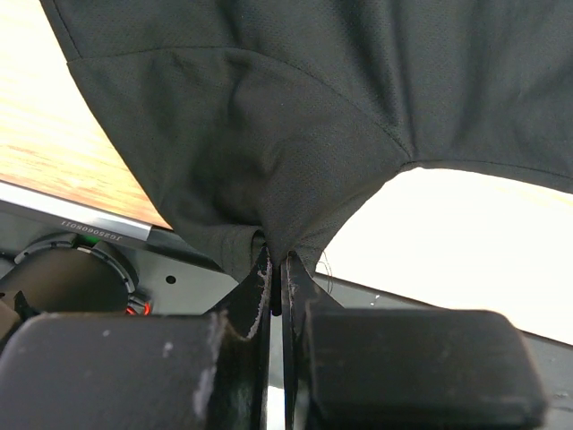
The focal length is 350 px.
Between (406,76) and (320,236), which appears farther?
(320,236)

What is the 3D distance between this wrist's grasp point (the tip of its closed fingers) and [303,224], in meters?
0.048

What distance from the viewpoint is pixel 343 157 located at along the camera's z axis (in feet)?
0.623

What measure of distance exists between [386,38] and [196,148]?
0.359 ft

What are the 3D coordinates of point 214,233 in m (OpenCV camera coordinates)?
(-0.040, 0.009, 0.193)

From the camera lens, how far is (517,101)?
0.189 metres

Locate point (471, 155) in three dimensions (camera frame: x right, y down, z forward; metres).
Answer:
(0.105, -0.035, 0.200)

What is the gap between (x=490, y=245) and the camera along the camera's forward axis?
0.230m

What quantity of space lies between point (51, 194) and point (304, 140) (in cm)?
14.4

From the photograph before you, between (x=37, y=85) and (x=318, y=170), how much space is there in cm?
14.6

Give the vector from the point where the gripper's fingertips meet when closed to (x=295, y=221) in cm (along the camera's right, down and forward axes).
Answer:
(0.7, -1.6, 4.1)

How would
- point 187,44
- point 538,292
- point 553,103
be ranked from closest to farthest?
point 187,44, point 553,103, point 538,292

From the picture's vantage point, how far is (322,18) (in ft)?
0.539

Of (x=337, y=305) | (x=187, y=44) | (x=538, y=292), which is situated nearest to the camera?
(x=337, y=305)

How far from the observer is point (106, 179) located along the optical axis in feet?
0.632

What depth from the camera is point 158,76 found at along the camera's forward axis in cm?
16.9

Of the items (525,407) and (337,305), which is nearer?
(525,407)

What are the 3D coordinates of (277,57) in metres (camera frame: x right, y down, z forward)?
(-0.005, -0.077, 0.169)

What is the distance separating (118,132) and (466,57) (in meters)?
0.182

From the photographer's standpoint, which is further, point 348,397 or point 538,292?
point 538,292

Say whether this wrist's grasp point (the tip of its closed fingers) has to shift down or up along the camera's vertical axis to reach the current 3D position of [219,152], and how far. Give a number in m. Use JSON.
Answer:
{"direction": "up", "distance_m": 0.052}

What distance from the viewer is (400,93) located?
7.09 inches

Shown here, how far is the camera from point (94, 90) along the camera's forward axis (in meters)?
0.169

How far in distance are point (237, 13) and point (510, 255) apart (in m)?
0.224

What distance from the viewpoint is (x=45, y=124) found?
0.584 feet

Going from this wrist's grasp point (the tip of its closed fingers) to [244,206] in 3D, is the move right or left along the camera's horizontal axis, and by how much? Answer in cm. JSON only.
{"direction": "left", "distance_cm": 2.0}

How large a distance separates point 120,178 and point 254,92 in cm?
8.8
